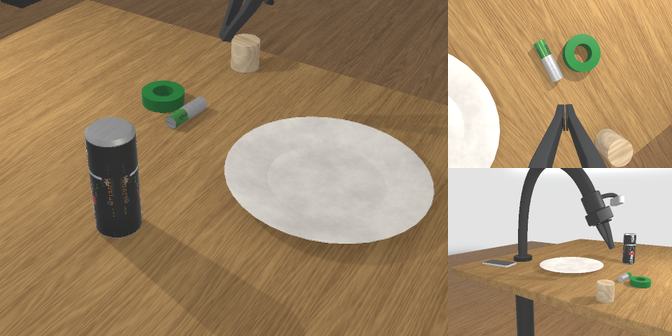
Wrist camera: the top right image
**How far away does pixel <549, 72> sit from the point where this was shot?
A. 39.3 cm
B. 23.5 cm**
B

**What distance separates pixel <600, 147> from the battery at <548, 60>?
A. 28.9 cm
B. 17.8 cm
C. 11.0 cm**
B

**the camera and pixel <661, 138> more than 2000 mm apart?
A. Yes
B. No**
B

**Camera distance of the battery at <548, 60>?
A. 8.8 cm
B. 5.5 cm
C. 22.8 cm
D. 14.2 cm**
C

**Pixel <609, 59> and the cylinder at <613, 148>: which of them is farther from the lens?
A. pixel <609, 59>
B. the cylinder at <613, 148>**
A

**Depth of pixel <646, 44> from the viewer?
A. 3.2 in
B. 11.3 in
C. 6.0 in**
B

